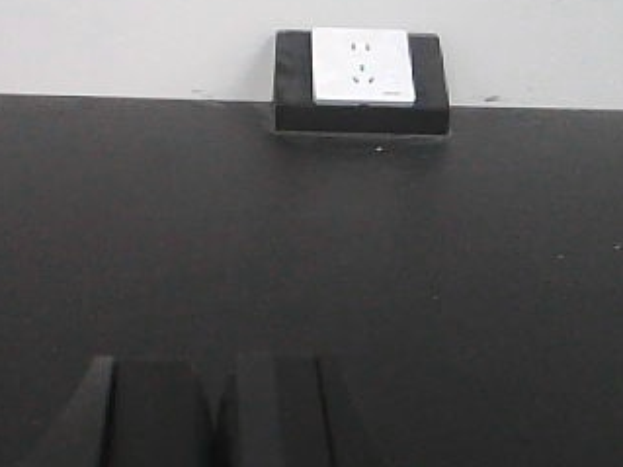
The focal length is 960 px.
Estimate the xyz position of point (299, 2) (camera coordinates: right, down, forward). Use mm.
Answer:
(-10, -204, 847)

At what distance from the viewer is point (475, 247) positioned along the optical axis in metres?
0.62

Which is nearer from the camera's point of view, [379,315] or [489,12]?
[379,315]

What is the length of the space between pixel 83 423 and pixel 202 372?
36.6 centimetres

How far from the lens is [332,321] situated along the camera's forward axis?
51.7 centimetres

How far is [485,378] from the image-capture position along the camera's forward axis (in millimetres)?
480

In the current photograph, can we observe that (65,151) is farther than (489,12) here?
No

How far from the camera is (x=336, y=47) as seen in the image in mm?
831

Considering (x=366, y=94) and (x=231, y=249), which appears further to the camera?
(x=366, y=94)

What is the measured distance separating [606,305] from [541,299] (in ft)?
0.11

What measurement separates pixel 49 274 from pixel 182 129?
0.28 m

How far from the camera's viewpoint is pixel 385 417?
44.3 centimetres

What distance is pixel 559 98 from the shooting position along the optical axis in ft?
2.96

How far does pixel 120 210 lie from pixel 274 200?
0.11 m

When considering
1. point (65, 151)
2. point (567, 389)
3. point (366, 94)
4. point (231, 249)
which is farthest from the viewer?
point (366, 94)

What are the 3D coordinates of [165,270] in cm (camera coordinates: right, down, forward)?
(-8.5, 2.2, 55.7)

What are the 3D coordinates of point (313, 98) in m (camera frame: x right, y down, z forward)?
(0.002, -0.111, 0.798)

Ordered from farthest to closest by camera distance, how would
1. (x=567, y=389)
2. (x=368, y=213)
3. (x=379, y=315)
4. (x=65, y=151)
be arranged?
1. (x=65, y=151)
2. (x=368, y=213)
3. (x=379, y=315)
4. (x=567, y=389)

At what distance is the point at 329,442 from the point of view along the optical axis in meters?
0.10

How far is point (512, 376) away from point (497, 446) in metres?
0.06

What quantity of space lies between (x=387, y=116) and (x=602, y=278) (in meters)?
0.27

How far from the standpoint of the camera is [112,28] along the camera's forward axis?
843mm

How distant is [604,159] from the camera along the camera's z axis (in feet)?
2.57
